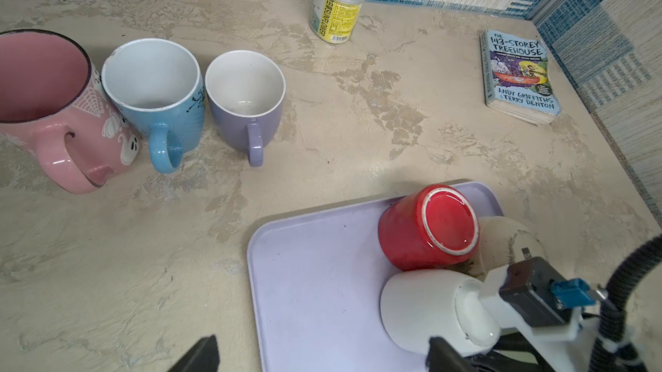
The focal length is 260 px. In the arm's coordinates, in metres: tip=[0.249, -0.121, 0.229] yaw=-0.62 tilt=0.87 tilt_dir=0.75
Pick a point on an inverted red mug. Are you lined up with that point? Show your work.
Inverted red mug: at (425, 229)
Going straight down, the gripper lands at: (275, 303)
Offset right in the image ~ 0.145 m
Offset up in the image ~ 0.065 m
Image right, in the arm's axes = (cos(yaw), sin(yaw)) = (cos(-0.62), sin(-0.62)) = (0.814, -0.581)
Image up, in the arm's axes = (-sin(yaw), cos(yaw)) = (0.581, 0.814)
Move = offset right * image right + offset up * image up = 0.145 * (0.814, -0.581) + 0.065 * (0.581, 0.814) = (0.156, -0.031) m
New position = tip + move = (0.249, -0.121) + (0.156, -0.031) = (0.405, -0.152) m
Length of the move = sqrt(0.156**2 + (-0.031)**2) = 0.159 m
Lined up (within 0.02 m)? 0.159 >= 0.02, so no
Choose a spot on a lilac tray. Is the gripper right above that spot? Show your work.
Lilac tray: at (319, 316)
Going straight down, the gripper lands at: (275, 303)
Offset right in the image ~ 0.050 m
Offset up in the image ~ -0.013 m
Image right, in the arm's axes = (cos(yaw), sin(yaw)) = (cos(-0.62), sin(-0.62)) = (0.814, -0.581)
Image up, in the arm's axes = (-sin(yaw), cos(yaw)) = (0.581, 0.814)
Move = offset right * image right + offset up * image up = 0.050 * (0.814, -0.581) + (-0.013) * (0.581, 0.814) = (0.033, -0.040) m
New position = tip + move = (0.249, -0.121) + (0.033, -0.040) = (0.282, -0.161) m
Length of the move = sqrt(0.033**2 + (-0.040)**2) = 0.052 m
Lined up (within 0.02 m)? 0.052 >= 0.02, so no
